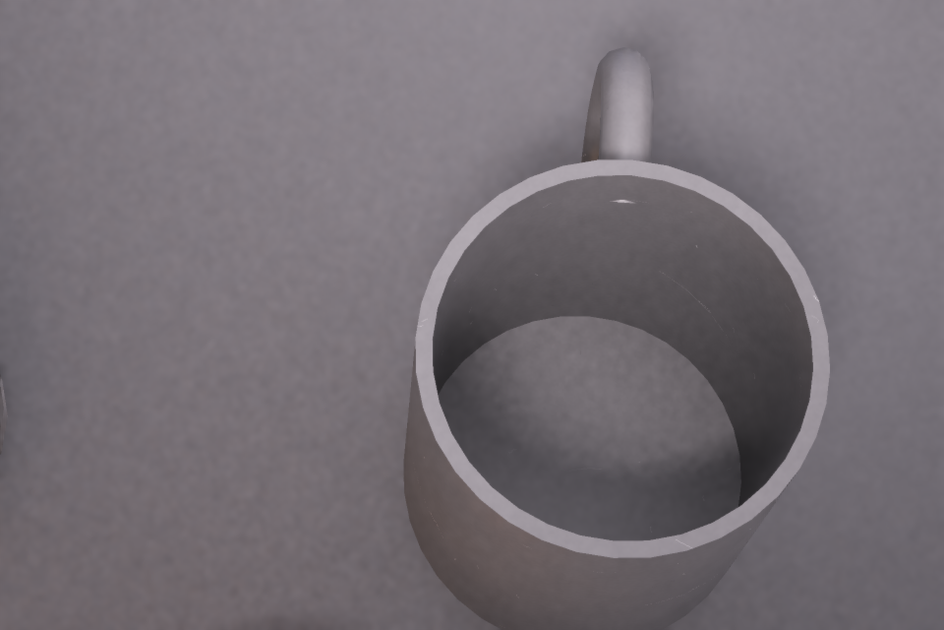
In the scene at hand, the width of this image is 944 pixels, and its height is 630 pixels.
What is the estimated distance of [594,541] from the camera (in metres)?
0.429

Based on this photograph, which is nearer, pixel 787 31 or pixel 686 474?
pixel 686 474

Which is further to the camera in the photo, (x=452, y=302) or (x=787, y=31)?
(x=787, y=31)

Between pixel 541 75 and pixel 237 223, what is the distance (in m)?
0.076

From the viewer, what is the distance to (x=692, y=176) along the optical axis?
0.450m

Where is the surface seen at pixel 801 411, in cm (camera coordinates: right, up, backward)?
(5.9, -1.7, -44.6)

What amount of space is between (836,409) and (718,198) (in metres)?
0.096

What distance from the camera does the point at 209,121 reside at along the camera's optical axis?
1.781ft

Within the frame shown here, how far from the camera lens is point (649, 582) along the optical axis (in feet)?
1.478

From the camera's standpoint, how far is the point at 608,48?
553 millimetres

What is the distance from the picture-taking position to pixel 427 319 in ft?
1.442

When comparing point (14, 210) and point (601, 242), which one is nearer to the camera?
point (601, 242)

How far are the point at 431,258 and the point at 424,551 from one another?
0.065 m

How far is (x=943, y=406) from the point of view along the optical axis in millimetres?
531

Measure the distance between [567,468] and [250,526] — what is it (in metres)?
0.067

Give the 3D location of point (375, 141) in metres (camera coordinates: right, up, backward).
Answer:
(-0.021, 0.038, -0.543)

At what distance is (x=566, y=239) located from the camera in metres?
0.481
